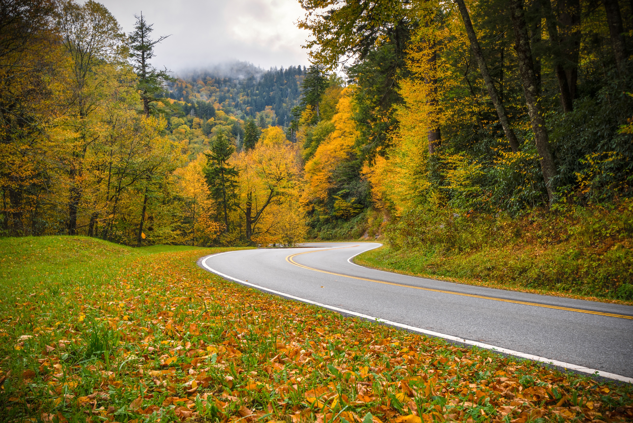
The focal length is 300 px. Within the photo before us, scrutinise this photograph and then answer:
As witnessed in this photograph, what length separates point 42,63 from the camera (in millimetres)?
11367

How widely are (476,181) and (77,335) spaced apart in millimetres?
15699

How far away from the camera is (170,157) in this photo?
24609 mm

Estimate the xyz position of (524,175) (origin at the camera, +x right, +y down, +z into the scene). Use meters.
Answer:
(8.33, -1.42, 11.83)

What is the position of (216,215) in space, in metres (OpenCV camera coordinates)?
(-12.20, 0.44, 36.16)

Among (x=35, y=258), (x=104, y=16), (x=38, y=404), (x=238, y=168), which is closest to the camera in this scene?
(x=38, y=404)

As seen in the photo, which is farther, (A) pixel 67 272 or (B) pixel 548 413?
(A) pixel 67 272

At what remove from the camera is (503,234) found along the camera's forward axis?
11.4 metres

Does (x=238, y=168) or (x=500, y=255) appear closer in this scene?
(x=500, y=255)

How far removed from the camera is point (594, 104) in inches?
408

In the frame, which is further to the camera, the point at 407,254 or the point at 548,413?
the point at 407,254

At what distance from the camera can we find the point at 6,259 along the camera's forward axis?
1243cm

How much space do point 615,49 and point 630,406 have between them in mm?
12286

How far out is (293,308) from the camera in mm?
6012

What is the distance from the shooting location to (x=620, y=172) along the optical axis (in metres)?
8.93

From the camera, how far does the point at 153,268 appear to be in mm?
10773

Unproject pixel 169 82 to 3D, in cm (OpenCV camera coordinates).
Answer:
(-1606, -1411, 3241)

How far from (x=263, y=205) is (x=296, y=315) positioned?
31.0 meters

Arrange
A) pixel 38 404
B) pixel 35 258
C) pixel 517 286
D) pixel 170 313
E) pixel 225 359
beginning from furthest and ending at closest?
pixel 35 258 → pixel 517 286 → pixel 170 313 → pixel 225 359 → pixel 38 404

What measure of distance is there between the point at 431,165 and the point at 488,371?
53.4 feet

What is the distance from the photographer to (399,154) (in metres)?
20.7

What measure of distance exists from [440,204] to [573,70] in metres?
8.08

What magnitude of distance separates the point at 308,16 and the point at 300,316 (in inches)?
349
